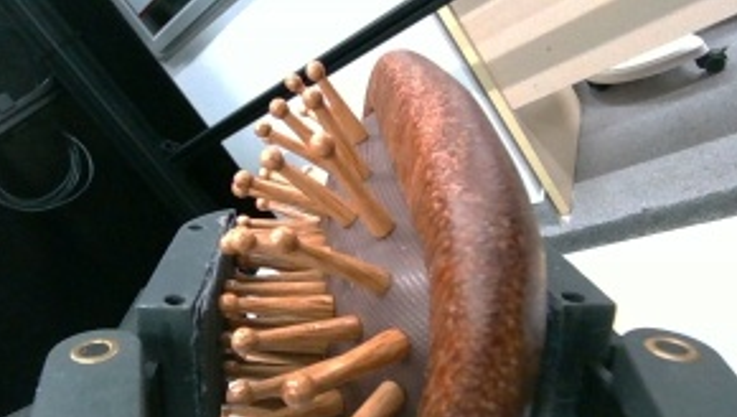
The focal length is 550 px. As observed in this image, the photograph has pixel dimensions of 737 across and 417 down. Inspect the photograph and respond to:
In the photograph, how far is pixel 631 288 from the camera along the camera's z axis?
323 millimetres

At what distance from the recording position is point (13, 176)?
1231 millimetres

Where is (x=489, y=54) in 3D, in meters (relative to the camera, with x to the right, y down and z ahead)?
(0.267, -0.346, 1.293)

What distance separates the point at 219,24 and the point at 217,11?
0.109 feet

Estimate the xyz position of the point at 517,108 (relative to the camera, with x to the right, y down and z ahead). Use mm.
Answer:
(346, -237, 1362)

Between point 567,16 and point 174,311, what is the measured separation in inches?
50.06

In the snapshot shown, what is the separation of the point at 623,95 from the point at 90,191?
154.9cm

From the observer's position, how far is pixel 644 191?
1344 mm

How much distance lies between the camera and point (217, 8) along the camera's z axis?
1.377 m

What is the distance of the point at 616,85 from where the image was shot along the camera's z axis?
181.8 cm

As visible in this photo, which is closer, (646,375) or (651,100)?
(646,375)

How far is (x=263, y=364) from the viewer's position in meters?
0.089

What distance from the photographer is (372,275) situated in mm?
87

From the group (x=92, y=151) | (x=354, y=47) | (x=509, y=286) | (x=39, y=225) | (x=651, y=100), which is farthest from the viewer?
(x=651, y=100)

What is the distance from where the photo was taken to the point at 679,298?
29.9 cm

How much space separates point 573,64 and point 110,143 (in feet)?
3.690

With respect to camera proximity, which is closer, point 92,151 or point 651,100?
point 92,151

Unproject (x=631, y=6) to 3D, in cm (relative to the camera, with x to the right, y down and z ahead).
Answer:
(51.3, -39.8, 116.0)

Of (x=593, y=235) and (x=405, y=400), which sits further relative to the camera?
(x=593, y=235)

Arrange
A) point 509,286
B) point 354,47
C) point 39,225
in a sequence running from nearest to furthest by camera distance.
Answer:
point 509,286 → point 354,47 → point 39,225

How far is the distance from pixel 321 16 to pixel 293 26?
0.266 feet

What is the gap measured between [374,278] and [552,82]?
4.318ft

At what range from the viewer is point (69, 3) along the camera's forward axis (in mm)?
1220
